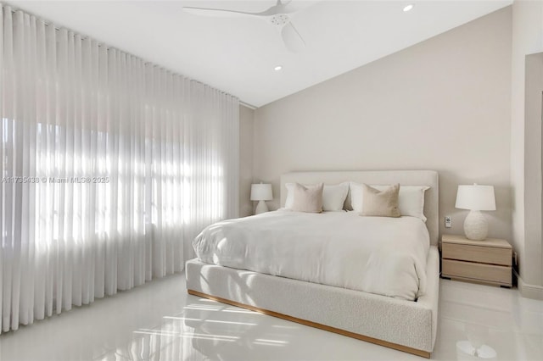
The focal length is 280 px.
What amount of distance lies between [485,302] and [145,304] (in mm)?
3140

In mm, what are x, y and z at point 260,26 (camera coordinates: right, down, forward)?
(-108, -1565, 2824)

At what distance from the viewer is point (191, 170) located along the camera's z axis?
3680 millimetres

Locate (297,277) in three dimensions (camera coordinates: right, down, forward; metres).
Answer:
(0.21, 0.78, 2.23)

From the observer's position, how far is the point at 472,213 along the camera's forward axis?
3184 mm

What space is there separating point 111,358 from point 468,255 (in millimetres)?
3432

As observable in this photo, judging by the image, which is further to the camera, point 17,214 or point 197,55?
point 197,55

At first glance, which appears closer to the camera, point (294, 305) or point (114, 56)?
point (294, 305)

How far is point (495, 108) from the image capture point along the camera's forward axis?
3342 mm

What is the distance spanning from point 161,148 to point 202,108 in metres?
0.92

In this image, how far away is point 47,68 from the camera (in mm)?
2270

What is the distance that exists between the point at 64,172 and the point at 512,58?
15.9ft

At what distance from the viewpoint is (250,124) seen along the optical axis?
509 cm

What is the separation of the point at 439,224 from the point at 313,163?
1960mm

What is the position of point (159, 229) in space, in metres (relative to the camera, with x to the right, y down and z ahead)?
(-1.30, 0.57, 3.23)

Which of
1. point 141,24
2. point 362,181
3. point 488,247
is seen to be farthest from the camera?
point 362,181

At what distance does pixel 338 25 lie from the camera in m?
3.07

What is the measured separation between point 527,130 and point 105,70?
4.12 m

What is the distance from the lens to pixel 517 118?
9.91 feet

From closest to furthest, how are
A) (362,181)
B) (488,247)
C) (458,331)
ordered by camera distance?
(458,331) < (488,247) < (362,181)

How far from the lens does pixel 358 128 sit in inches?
165

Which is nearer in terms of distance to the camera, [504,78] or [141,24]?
[141,24]

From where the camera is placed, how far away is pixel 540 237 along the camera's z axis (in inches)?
104
